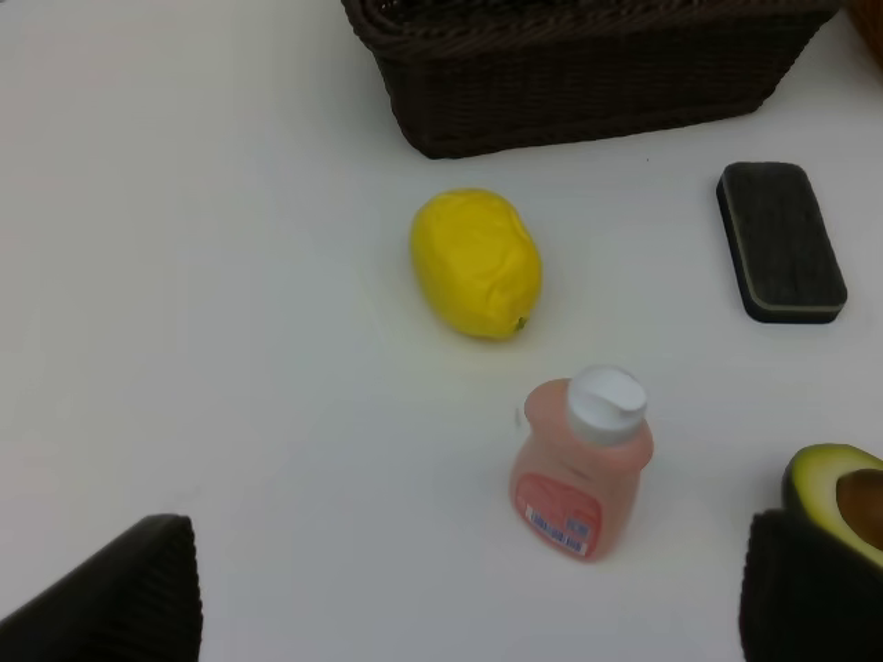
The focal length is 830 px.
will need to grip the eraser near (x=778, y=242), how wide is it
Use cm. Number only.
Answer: 5
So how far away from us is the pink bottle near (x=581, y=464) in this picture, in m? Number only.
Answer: 0.33
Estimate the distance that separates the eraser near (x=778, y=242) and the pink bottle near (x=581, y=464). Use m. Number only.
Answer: 0.21
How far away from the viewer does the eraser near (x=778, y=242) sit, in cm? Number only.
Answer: 46
